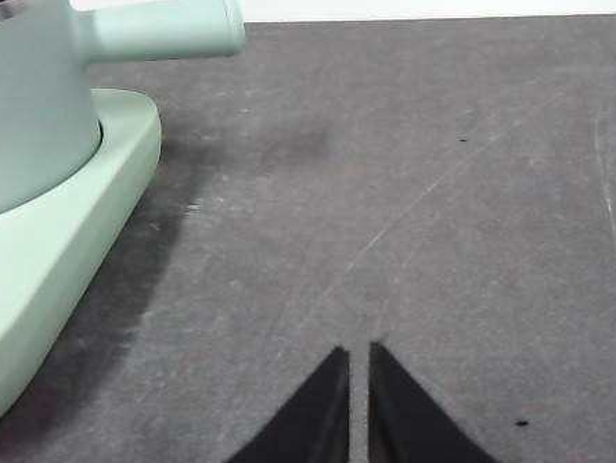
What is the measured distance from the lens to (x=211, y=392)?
0.27 m

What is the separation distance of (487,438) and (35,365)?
0.18 m

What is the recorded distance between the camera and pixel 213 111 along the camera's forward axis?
1.657 ft

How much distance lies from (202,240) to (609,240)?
0.745 ft

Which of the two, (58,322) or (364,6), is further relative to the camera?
(364,6)

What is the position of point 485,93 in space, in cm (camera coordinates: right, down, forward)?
(14.7, -11.5, 50.7)

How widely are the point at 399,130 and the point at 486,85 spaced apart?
115mm

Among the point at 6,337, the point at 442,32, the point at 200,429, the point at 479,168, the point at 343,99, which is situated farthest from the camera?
the point at 442,32

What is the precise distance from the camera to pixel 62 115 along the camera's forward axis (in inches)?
11.98

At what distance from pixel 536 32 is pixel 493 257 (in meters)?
0.39

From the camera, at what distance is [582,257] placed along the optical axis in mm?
325

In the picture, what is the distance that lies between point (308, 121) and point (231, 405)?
0.27 meters

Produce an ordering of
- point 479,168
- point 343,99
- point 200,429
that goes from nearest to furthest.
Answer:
point 200,429
point 479,168
point 343,99

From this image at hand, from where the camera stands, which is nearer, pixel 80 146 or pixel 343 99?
pixel 80 146

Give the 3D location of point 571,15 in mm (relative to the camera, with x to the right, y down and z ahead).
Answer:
(288, -237, 663)

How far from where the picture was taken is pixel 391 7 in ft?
2.21

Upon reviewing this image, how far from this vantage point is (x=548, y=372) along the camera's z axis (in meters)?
0.26

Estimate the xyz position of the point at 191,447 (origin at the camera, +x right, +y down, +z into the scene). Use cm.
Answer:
(-4.4, 8.3, 24.8)

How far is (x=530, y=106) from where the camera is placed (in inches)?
18.96

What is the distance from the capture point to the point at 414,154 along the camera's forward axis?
0.43m

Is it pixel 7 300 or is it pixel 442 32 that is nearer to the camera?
pixel 7 300

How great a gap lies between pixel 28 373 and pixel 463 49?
0.49 meters

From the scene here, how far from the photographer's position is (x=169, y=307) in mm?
315
